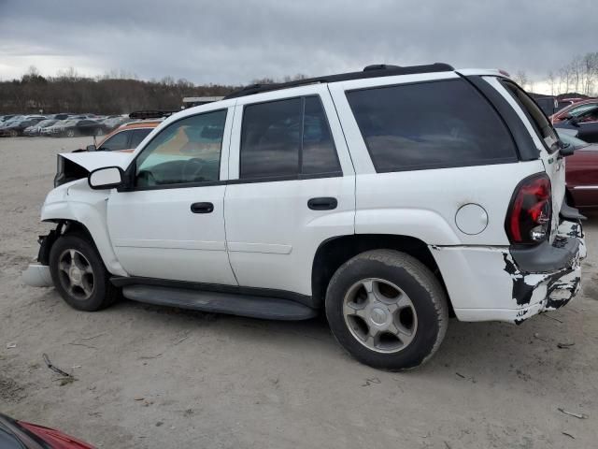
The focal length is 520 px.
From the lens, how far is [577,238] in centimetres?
369

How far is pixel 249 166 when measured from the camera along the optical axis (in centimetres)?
383

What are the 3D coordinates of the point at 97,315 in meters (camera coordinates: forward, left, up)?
(4.88, 1.87, -0.85)

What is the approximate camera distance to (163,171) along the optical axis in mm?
4289

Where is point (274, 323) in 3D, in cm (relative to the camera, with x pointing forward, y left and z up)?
(446, 21, -84)

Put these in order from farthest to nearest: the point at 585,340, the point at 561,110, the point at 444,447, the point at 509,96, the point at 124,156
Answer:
the point at 561,110, the point at 124,156, the point at 585,340, the point at 509,96, the point at 444,447

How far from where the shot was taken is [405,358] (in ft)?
11.1

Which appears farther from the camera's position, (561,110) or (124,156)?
(561,110)

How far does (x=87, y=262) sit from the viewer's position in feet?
16.0

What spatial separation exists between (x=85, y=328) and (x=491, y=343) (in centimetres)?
338

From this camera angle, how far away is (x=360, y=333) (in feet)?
11.7

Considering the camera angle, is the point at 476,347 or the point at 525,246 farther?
the point at 476,347

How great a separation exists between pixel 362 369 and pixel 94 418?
1730 mm

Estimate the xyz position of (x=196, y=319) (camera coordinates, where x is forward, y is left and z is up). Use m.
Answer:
(4.64, 0.91, -0.84)

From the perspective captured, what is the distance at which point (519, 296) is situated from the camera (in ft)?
9.90

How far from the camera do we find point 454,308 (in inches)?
127

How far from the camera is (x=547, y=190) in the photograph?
3043mm

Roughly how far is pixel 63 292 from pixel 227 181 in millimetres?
2315

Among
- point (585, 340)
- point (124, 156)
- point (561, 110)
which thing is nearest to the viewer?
point (585, 340)

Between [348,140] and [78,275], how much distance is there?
300cm

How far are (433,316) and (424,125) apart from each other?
1184 millimetres

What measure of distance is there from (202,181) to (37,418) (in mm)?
1921

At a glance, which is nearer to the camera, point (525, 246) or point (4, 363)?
point (525, 246)
